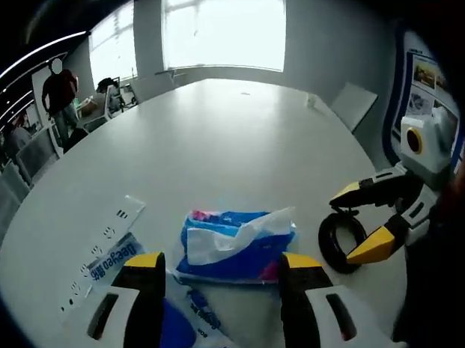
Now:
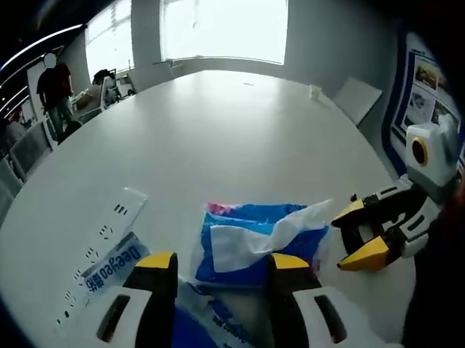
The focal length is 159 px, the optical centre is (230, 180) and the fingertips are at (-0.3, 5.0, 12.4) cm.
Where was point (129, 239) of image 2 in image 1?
[127, 238]
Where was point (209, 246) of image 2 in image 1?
[186, 244]
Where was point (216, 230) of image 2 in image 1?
[191, 232]
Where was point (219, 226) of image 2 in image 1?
[194, 229]
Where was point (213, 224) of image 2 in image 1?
[191, 227]
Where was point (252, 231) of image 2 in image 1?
[220, 233]
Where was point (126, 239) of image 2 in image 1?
[124, 238]
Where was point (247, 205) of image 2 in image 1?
[227, 212]
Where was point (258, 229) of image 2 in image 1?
[226, 232]
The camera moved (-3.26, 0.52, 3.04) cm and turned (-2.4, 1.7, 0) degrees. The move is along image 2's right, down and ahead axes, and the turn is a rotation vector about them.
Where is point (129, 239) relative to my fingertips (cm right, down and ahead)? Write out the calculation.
Same point in image 1: (127, 238)
Lens distortion: too large to triangulate
Depth by eye ≈ 14.5 cm
Right of the camera ≈ -11.3 cm
Down from the camera ≈ 6.7 cm
Offset = (right, down, depth) - fingertips = (-11.3, 6.7, 14.5) - (-0.3, 5.0, 12.4) = (-11.0, 1.7, 2.1) cm
Would closing now pinch that exact spot? no
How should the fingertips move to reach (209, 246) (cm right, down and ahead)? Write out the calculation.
Same point in image 1: (186, 244)
Lens distortion: too large to triangulate
Depth by eye ≈ 13.1 cm
Right of the camera ≈ -1.8 cm
Down from the camera ≈ 5.9 cm
Offset = (right, down, depth) - fingertips = (-1.8, 5.9, 13.1) - (-0.3, 5.0, 12.4) = (-1.5, 0.9, 0.7) cm
Would closing now pinch that exact spot? maybe
